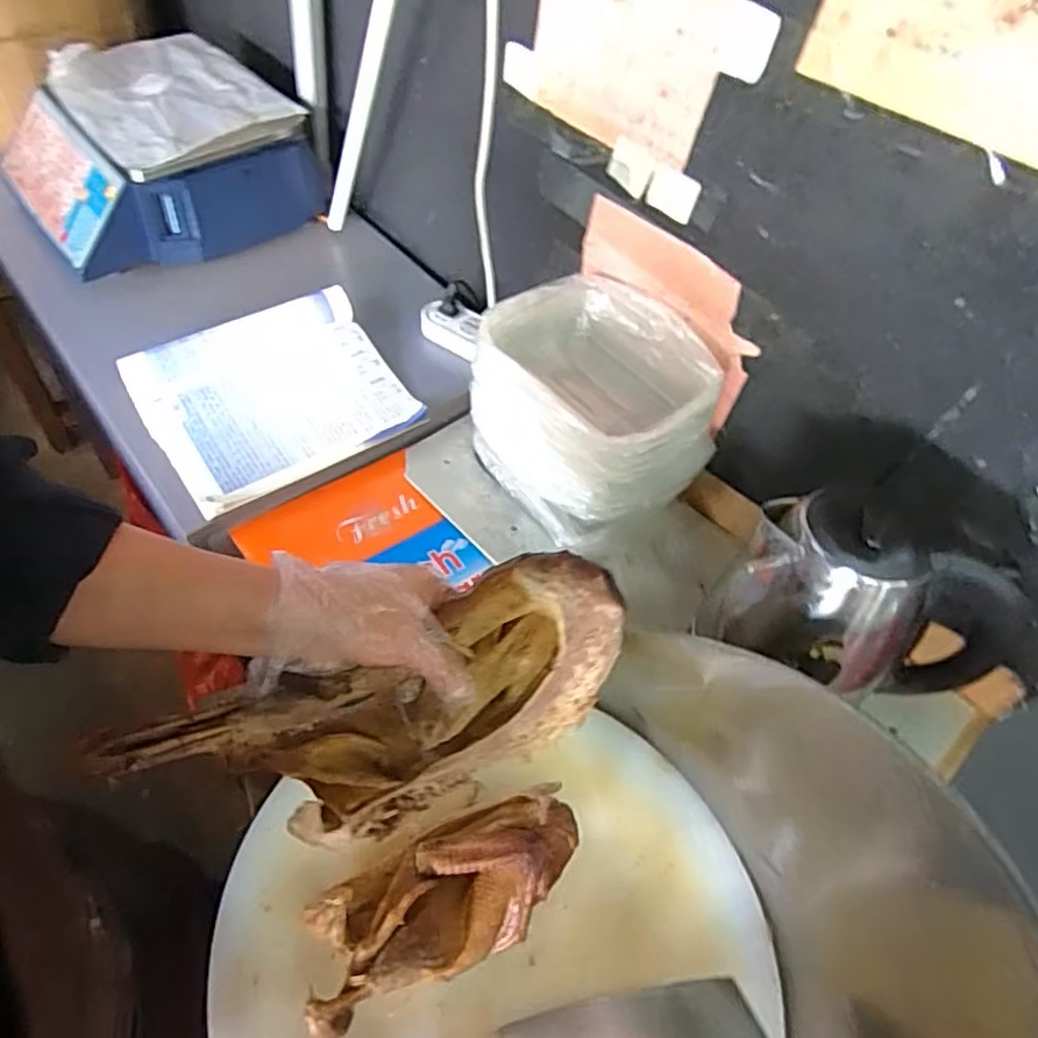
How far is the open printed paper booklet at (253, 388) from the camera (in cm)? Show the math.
Endpoints: (154, 442), (377, 349)
True size ≈ 29.3 cm
Apparent size = √((377 − 154)² + (442 − 349)²) = 242 px
Focal length ≈ 690 px
Distance from the camera = focal length × true size ÷ apparent size = 690 × 29.3 ÷ 242 = 83.5 cm
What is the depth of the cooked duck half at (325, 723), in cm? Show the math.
Endpoints: (108, 773), (582, 559)
True size ≈ 30.6 cm
Apparent size = √((582 − 108)² + (773 − 559)²) = 520 px
Distance from the camera = focal length × true size ÷ apparent size = 690 × 30.6 ÷ 520 = 40.6 cm
